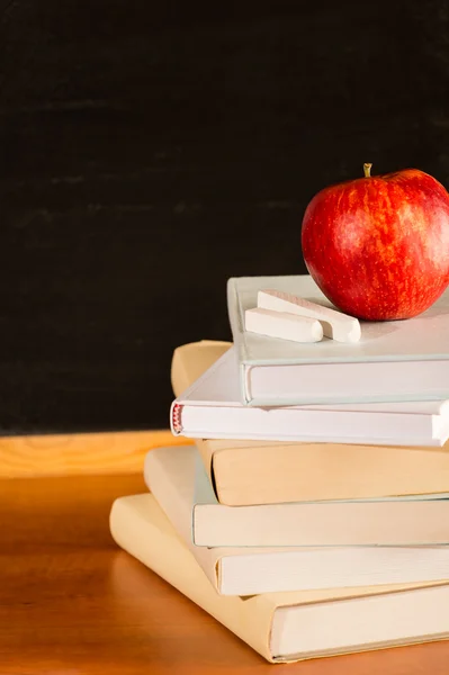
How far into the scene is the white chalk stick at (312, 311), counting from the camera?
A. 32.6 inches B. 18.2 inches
A.
